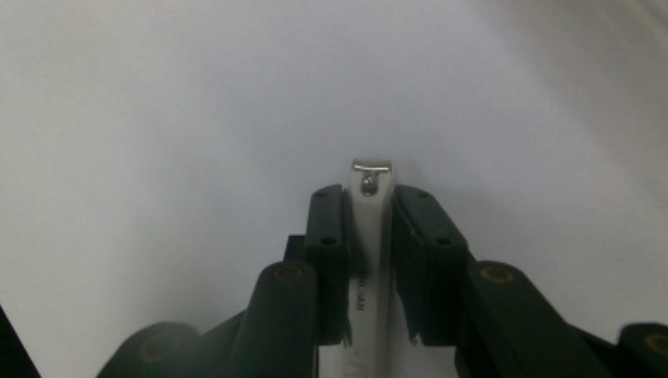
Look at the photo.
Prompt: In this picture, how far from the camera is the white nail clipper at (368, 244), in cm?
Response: 8.6 cm

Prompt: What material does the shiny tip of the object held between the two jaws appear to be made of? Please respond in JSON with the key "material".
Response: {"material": "metal"}

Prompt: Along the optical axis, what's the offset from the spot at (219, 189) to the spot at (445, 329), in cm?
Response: -4.9 cm

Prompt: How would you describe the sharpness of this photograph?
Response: The photograph is somewhat soft and grainy rather than crisp.

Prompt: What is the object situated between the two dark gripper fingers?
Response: It is a nail clipper.

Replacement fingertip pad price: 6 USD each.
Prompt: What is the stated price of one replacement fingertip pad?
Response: 6 USD

